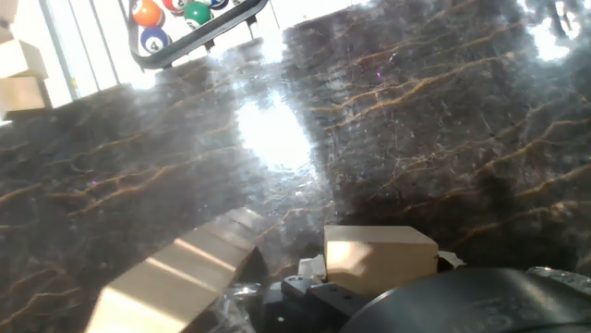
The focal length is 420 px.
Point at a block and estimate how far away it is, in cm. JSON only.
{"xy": [21, 64], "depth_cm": 37.4}
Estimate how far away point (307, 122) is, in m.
0.39
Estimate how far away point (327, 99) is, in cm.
39.3
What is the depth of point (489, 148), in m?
0.39
